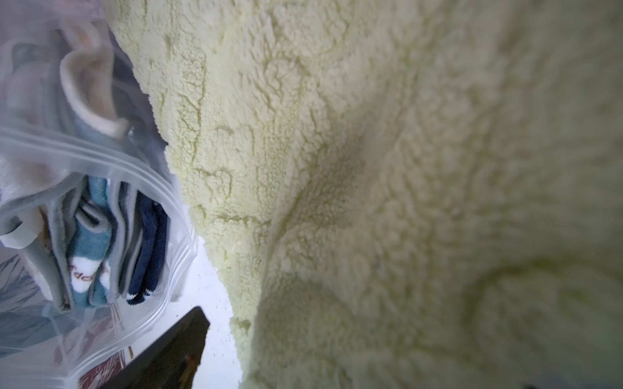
the spot at pixel <138, 195> distance from viewpoint: 218 millimetres
distance from the spot at pixel <224, 337> to the spot at pixel <84, 107>: 230 millimetres
the spot at pixel <152, 176> camera range: 217 millimetres
the spot at pixel <132, 33>–the spot at pixel <138, 195> distance: 133 millimetres
the spot at pixel <313, 108> camera depth: 83 millimetres
farther from camera (the spot at pixel <215, 229> vs the spot at pixel <132, 33>): The spot at pixel <132, 33>
